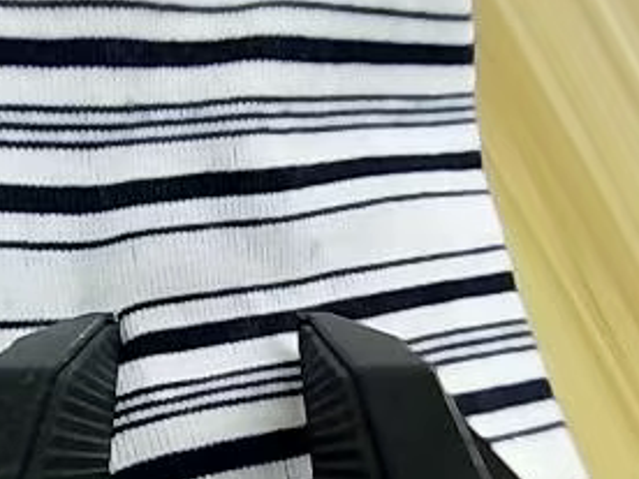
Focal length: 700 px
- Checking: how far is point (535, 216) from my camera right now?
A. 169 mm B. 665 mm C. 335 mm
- A
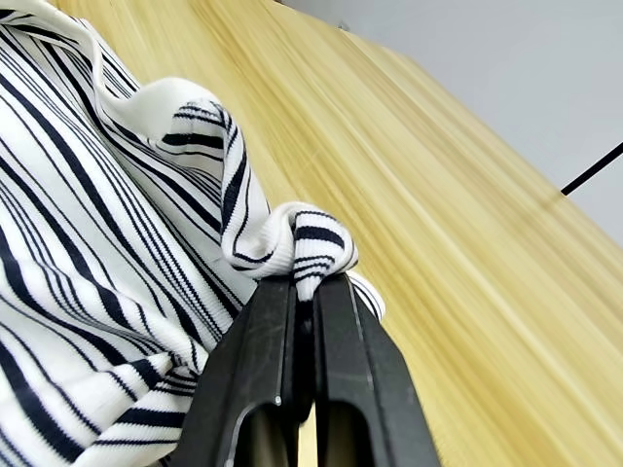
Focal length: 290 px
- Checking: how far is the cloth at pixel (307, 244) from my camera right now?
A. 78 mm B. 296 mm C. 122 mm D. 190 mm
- A
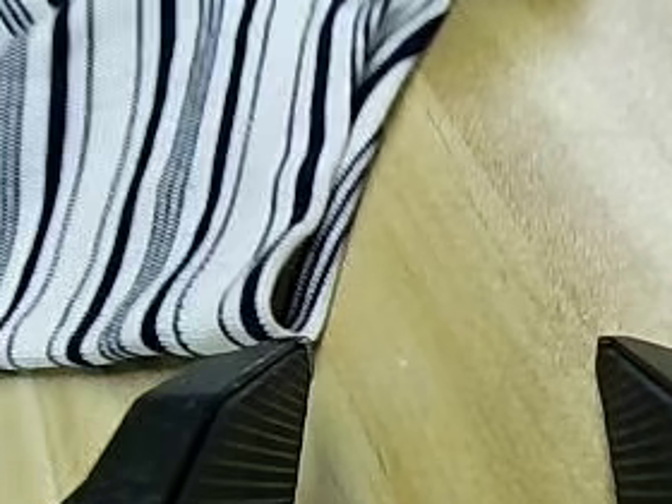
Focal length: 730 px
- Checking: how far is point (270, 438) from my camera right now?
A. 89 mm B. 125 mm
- A
